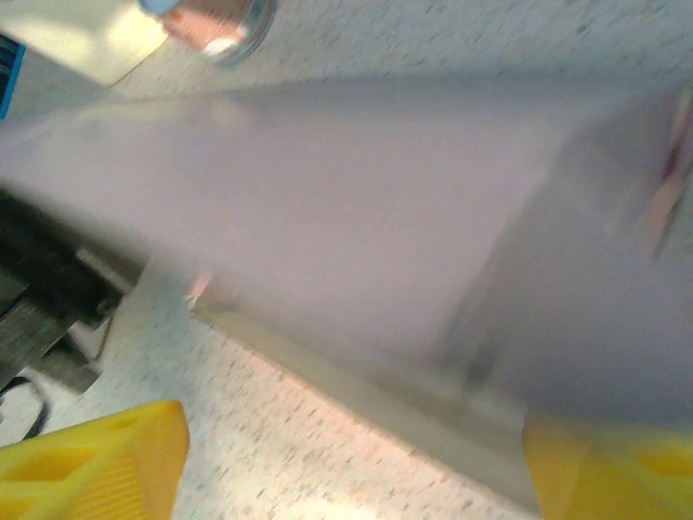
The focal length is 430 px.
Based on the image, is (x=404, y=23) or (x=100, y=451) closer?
(x=100, y=451)

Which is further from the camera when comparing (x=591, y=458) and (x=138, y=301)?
(x=138, y=301)

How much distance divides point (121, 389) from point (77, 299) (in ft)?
0.560

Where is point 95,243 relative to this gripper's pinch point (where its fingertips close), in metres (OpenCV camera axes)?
(-0.102, -0.043, 0.075)

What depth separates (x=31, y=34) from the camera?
1.180 feet

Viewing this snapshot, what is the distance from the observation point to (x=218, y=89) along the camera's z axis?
1.078 ft

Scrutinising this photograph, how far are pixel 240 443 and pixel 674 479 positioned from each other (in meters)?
0.220

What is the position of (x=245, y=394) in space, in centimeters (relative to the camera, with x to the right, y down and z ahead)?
(-6.0, 7.6, 24.7)

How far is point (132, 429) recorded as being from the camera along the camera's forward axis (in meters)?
0.076

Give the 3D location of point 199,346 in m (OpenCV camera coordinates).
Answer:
(-0.097, 0.053, 0.276)

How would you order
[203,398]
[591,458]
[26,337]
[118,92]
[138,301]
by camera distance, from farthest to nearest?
[118,92] > [138,301] > [203,398] > [26,337] > [591,458]

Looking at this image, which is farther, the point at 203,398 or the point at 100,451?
the point at 203,398

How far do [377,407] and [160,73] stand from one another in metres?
0.353

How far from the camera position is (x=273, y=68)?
0.297m

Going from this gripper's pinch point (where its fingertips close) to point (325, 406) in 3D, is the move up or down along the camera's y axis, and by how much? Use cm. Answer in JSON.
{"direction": "down", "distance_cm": 3.8}

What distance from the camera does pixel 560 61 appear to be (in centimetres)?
19.0

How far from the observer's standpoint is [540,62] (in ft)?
0.638

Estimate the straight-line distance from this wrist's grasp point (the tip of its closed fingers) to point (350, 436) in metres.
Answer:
0.123

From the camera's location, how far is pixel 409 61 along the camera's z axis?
235 millimetres

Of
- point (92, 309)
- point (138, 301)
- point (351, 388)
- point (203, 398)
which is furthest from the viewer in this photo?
point (138, 301)

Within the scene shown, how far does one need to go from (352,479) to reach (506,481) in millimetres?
71

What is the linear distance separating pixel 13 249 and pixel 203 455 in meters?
0.162

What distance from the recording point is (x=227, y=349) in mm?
262

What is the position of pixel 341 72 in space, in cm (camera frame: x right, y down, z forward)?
(-0.4, -11.9, 26.1)

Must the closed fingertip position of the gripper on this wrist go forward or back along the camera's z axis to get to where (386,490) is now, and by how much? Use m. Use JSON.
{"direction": "forward", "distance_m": 0.097}

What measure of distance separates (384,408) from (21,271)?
6.21 inches

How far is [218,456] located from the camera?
248 millimetres
